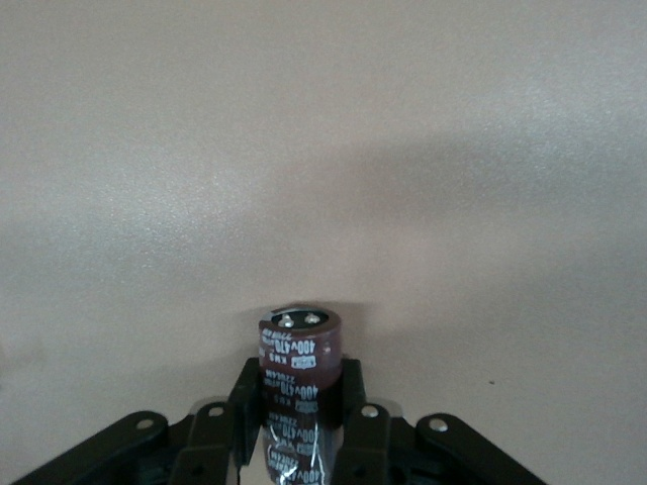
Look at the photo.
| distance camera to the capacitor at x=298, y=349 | 12.8 centimeters |
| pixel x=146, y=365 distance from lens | 17.0 centimeters |
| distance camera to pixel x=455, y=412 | 16.5 centimeters |
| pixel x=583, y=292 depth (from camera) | 15.5 centimeters |
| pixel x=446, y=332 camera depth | 16.0 centimeters |
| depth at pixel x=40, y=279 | 16.7 centimeters |
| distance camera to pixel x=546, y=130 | 14.7 centimeters |
